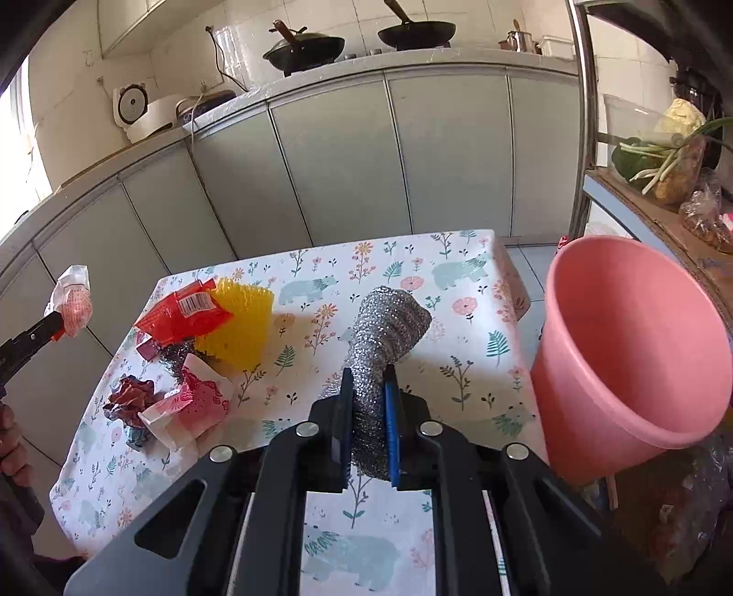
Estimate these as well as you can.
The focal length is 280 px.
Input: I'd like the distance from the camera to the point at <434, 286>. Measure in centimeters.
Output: 26.7
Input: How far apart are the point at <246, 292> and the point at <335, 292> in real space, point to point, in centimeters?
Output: 9.2
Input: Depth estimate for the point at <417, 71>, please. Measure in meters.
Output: 0.635
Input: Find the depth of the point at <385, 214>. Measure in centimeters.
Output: 100.2
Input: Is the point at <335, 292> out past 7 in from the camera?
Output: yes
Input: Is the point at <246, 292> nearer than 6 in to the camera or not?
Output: no
